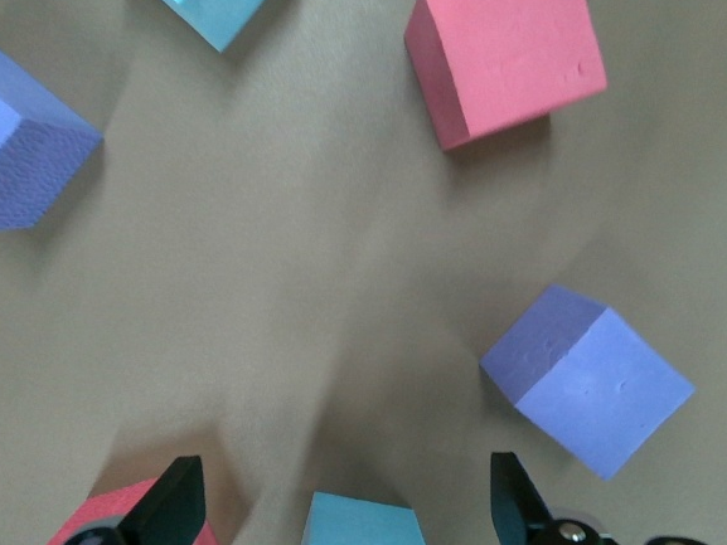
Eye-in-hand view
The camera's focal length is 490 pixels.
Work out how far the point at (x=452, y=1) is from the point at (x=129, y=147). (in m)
~0.168 m.
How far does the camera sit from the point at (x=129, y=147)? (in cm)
~24.7 cm.
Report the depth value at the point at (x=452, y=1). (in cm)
~18.5 cm.
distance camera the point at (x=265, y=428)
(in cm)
~27.2 cm.
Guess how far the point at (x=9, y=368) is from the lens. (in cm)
~26.3 cm.
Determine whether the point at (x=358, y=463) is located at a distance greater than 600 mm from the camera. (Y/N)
N.
